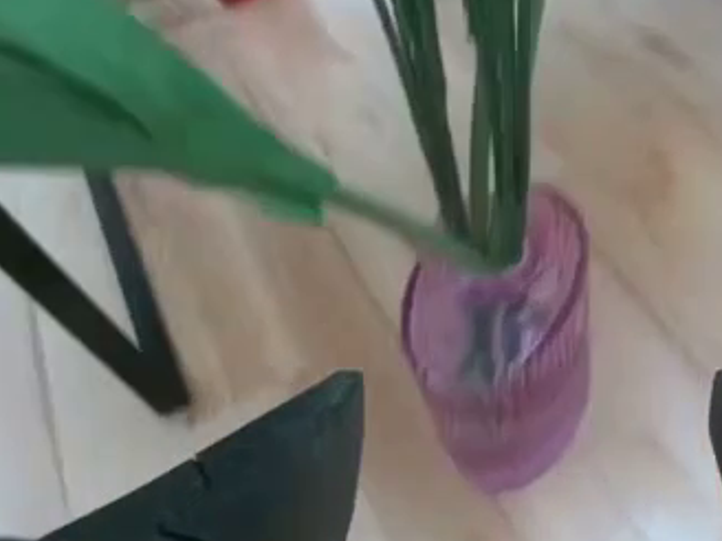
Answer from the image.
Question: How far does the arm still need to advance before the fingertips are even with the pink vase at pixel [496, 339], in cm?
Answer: 6.2 cm

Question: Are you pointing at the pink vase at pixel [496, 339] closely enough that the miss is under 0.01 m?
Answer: no

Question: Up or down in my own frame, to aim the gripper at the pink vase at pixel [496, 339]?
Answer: down

